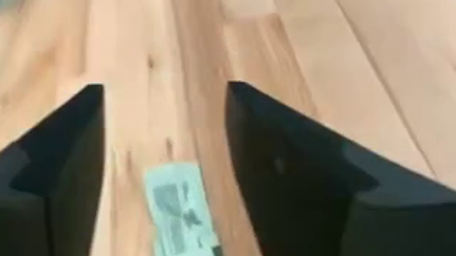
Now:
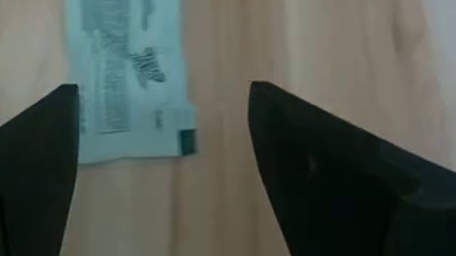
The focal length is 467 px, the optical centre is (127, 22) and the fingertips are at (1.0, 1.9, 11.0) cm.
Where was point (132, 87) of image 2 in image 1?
[184, 229]
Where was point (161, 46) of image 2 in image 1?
[196, 207]
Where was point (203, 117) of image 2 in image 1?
[224, 238]
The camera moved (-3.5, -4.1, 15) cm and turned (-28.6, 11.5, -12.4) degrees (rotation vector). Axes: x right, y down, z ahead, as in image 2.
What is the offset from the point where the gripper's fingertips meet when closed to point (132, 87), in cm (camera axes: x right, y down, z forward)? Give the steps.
Match in image 1: (184, 229)
Lens distortion: small
Corrected for the turn = (184, 229) rotated by (28.6, -11.5, 12.4) degrees = (70, -18)
Parallax in y = -18 - 87 = -105 px
Pixels from centre = -18 - 22 = -40 px
Depth = (focal length * move down - pixels from centre * move ahead) / parallax = (467 * (-4.1) - (-40) * 15) / (-105) = (-1914.7 - (-600)) / (-105) = -1314.7 / (-105) = 12.5 cm
Right of the camera = (x - centre x) * depth / focal length = (132 - 127) * 12.5 / 467 = 0.1 cm
Down from the camera = (y - centre y) * depth / focal length = (87 - 22) * 12.5 / 467 = 1.7 cm
From the fingertips = (right, down, depth) - fingertips = (0.1, 1.7, 12.5) - (1.0, 1.9, 11.0) = (-0.9, -0.2, 1.5) cm
Would closing now pinch that exact spot? no
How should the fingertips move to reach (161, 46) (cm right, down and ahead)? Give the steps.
Match in image 1: (196, 207)
Lens distortion: small
Corrected for the turn = (196, 207) rotated by (28.6, -11.5, 12.4) degrees = (85, -35)
Parallax in y = -35 - 46 = -81 px
Pixels from centre = -35 - 22 = -57 px
Depth = (focal length * move down - pixels from centre * move ahead) / parallax = (467 * (-4.1) - (-57) * 15) / (-81) = (-1914.7 - (-855)) / (-81) = -1059.7 / (-81) = 13.1 cm
Right of the camera = (x - centre x) * depth / focal length = (161 - 127) * 13.1 / 467 = 1.0 cm
Down from the camera = (y - centre y) * depth / focal length = (46 - 22) * 13.1 / 467 = 0.7 cm
From the fingertips = (right, down, depth) - fingertips = (1.0, 0.7, 13.1) - (1.0, 1.9, 11.0) = (0.0, -1.2, 2.1) cm
Would closing now pinch that exact spot? no
